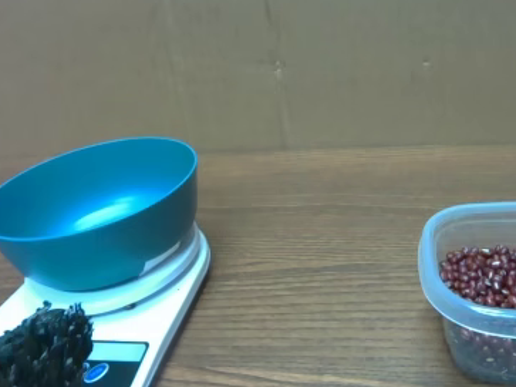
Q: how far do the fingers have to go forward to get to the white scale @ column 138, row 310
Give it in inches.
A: 7.6
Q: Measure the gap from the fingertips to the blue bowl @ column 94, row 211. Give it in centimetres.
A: 40.1
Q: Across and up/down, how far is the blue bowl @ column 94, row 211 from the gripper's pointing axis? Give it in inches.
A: left: 8.4; down: 5.9
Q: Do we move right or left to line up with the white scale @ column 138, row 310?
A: left
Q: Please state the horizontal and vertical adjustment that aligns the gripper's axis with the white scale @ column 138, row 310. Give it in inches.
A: left: 5.3; down: 6.7
